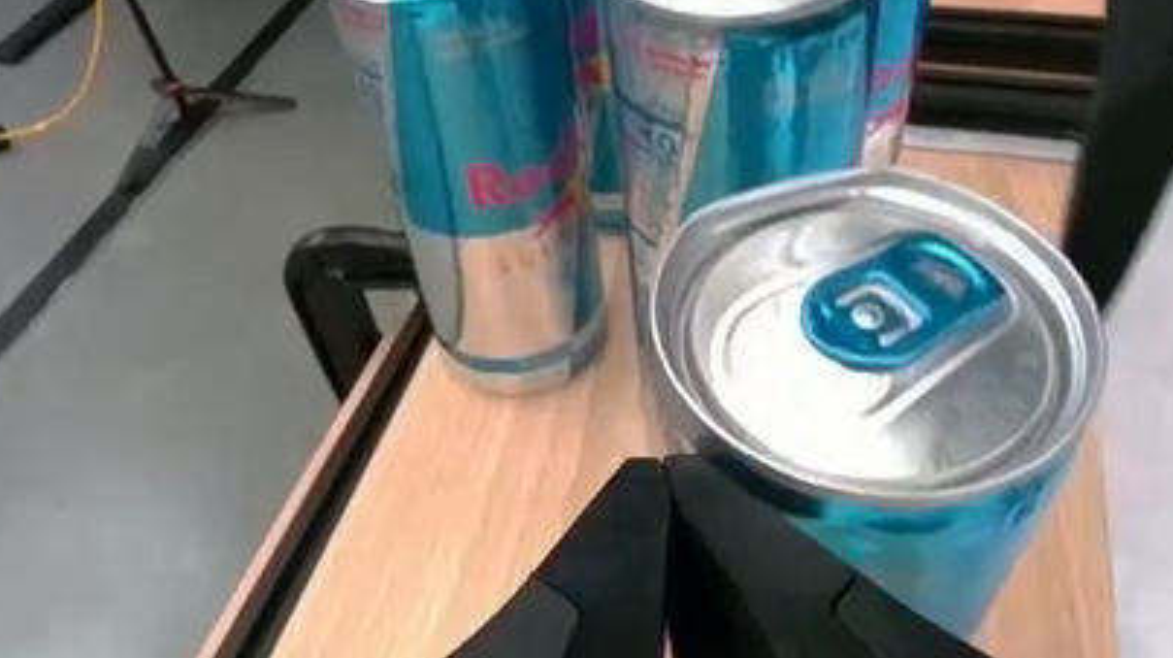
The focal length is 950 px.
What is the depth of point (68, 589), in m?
1.284
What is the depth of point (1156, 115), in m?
0.112
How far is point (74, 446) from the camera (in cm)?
145.7
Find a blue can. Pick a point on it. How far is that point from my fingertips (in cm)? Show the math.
Where the fingertips would meet: at (657, 494), depth ≈ 11.0 cm
Blue can: at (877, 391), depth ≈ 10.7 cm
Ahead = object depth - fingertip depth = 10.7 - 11.0 = -0.3 cm
Right of the fingertips ≈ 2.5 cm
Down from the fingertips ≈ -1.2 cm
Distance = √(ahead² + right² + down²) = √((-0.3)² + 2.5² + (-1.2)²) = 2.8 cm
